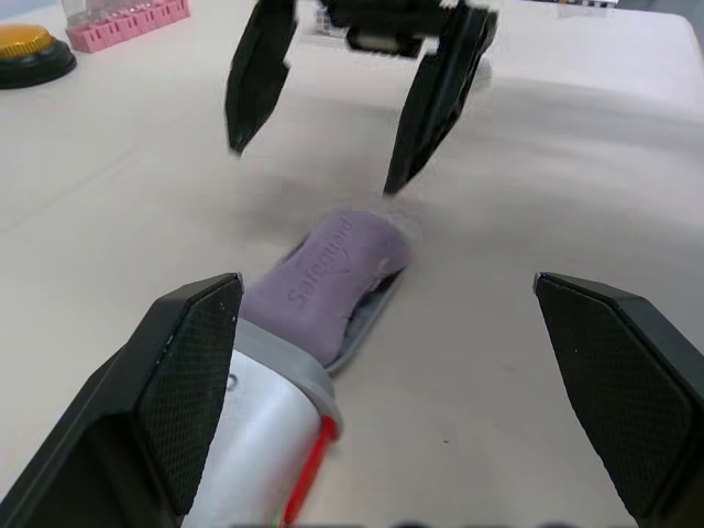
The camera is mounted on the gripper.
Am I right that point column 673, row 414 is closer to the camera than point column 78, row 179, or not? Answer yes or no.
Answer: Yes.
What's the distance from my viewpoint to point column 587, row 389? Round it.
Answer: 3 in.
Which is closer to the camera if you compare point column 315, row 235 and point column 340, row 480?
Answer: Point column 340, row 480.
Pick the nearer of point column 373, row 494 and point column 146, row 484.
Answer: Point column 146, row 484.
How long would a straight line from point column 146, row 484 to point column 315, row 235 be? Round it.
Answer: 6 in.
